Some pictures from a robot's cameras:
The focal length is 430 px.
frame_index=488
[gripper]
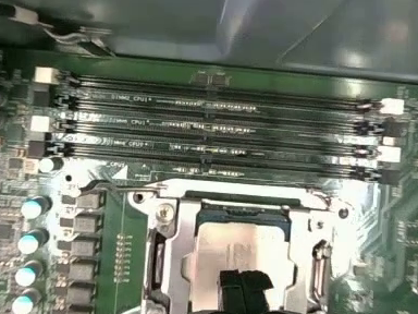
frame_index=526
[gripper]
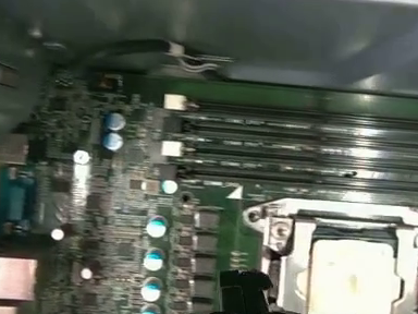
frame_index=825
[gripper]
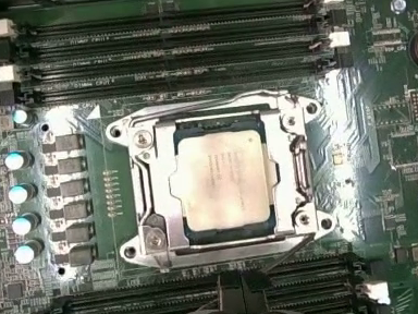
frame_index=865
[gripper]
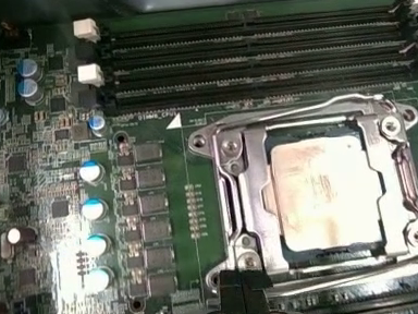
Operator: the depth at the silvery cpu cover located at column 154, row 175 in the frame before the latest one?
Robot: 19.8 centimeters.
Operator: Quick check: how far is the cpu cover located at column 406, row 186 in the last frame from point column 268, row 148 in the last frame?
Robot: 5.9 centimeters.
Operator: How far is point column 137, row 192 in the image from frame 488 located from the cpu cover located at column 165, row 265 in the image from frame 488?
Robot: 3.4 centimeters.
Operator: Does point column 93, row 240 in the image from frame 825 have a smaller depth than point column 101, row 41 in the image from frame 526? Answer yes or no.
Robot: No.
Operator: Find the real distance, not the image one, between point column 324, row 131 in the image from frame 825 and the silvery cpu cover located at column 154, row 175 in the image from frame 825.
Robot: 8.5 centimeters.
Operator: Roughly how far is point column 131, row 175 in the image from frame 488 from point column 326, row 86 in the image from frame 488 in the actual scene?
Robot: 9.8 centimeters.
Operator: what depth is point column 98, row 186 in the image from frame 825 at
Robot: 20.2 centimeters.
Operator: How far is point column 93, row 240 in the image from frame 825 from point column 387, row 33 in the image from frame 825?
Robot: 17.4 centimeters.
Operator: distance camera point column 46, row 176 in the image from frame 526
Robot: 20.2 centimeters.
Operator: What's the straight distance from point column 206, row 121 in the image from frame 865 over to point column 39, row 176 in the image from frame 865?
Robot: 7.2 centimeters.
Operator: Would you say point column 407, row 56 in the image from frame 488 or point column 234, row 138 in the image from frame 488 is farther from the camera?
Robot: Point column 234, row 138 in the image from frame 488.
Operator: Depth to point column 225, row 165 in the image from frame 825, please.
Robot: 19.8 centimeters.
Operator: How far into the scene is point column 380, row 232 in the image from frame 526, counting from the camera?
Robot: 20.6 centimeters.
